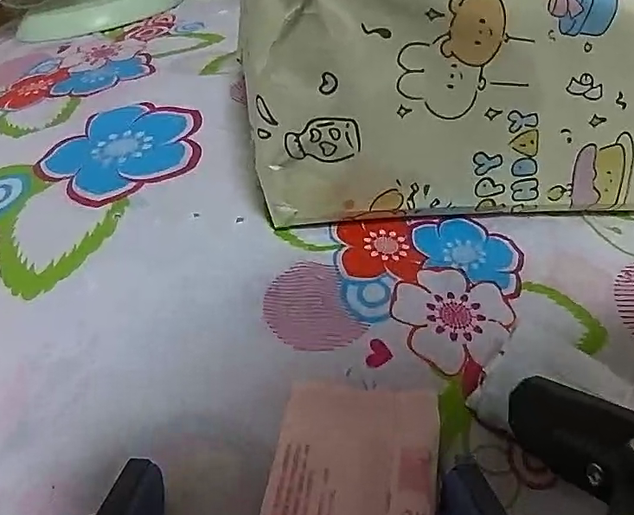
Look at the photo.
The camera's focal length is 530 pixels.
How far off is pixel (489, 96) from whoever took this picture? Tell me briefly.
Answer:
Close to 16.2 cm.
need distance pixel (440, 222) to pixel (425, 260)
Tell me briefly.
Answer:
Around 2.5 cm.
Tell me how far into the scene pixel (425, 260) sits, measured from the camera. Tell me briefly.
Answer:
18.3 cm or so.
I need to know: is pixel (434, 170) over 8 cm from the camera? Answer yes or no.
Answer:
yes
